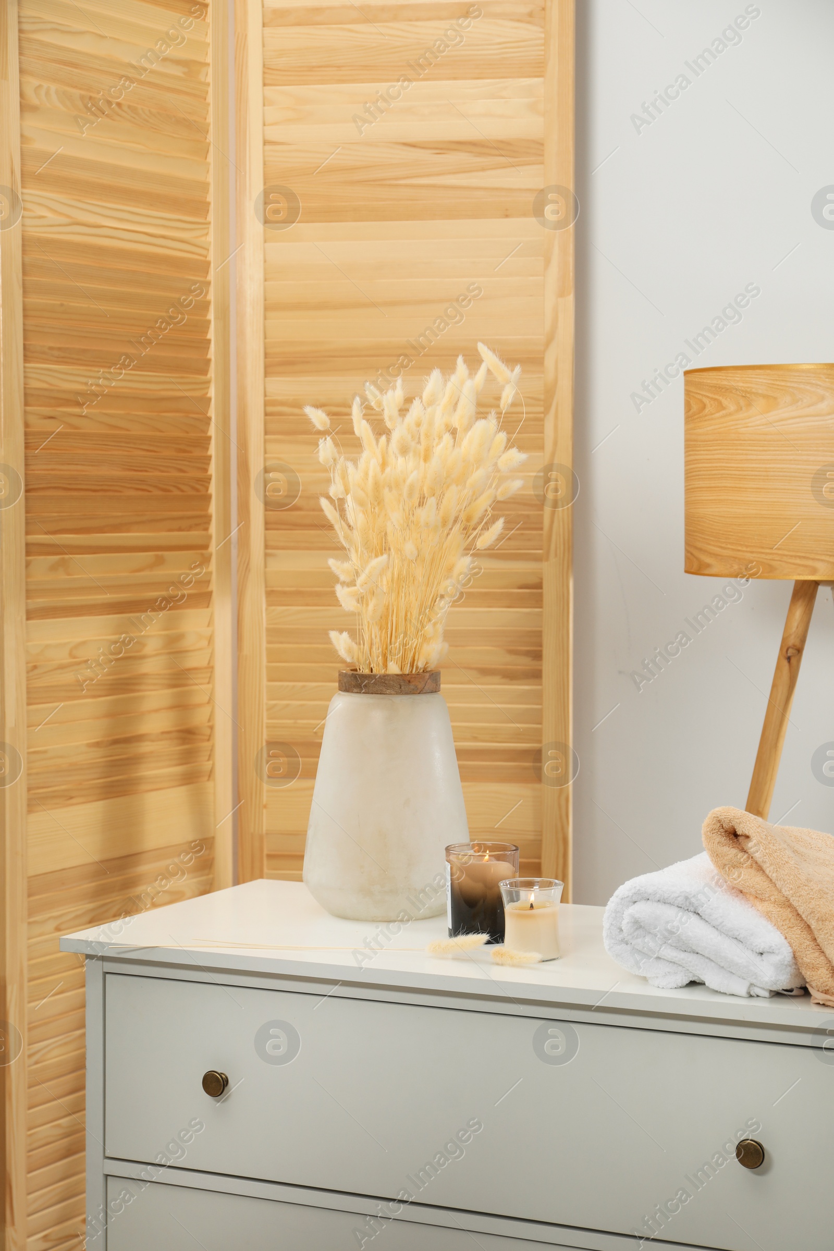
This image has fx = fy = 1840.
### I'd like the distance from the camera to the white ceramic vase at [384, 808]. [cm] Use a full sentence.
The z-distance from the camera to the white ceramic vase at [384, 808] is 186.3 cm.

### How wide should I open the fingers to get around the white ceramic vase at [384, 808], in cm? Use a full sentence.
The width of the white ceramic vase at [384, 808] is 15.3 cm.

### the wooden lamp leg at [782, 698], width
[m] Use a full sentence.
Edge to edge, the wooden lamp leg at [782, 698] spans 0.025 m.

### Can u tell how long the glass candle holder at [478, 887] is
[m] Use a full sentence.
In the real world, the longest dimension of the glass candle holder at [478, 887] is about 0.090 m.

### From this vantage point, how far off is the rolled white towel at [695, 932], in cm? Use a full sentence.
Along the camera's viewing axis, the rolled white towel at [695, 932] is 164.3 cm out.

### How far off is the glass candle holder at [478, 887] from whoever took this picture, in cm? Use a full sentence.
In camera coordinates, the glass candle holder at [478, 887] has a depth of 179.6 cm.

